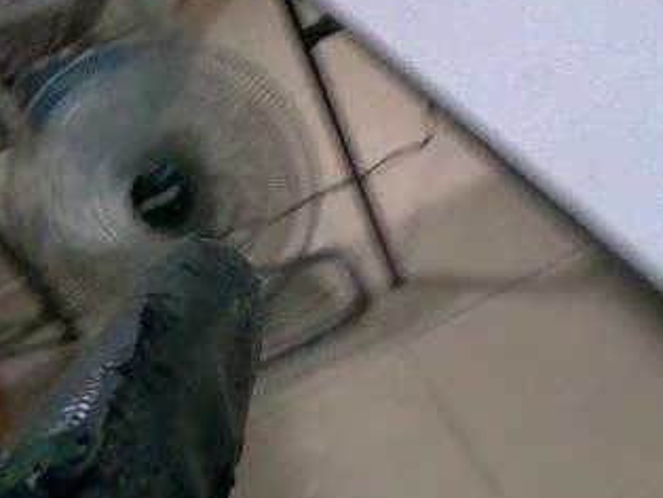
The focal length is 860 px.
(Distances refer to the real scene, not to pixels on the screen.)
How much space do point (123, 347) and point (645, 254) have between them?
207mm

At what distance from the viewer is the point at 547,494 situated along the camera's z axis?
94.8 cm

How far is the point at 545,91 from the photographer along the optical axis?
350 mm

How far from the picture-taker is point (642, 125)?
0.993ft

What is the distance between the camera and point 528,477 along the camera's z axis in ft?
3.20

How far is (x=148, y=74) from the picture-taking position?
4.002 feet

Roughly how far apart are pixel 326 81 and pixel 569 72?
787mm

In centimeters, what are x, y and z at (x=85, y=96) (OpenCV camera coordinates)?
(-34.0, -21.5, 122.4)

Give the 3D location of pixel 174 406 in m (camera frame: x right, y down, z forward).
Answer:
(-0.013, 0.013, 0.073)

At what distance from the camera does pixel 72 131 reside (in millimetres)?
1233

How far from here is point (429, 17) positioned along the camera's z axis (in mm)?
463

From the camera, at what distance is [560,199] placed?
291mm

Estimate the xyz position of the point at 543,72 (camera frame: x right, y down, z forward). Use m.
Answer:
(0.093, -0.077, 0.362)

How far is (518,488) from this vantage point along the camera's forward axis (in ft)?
3.19
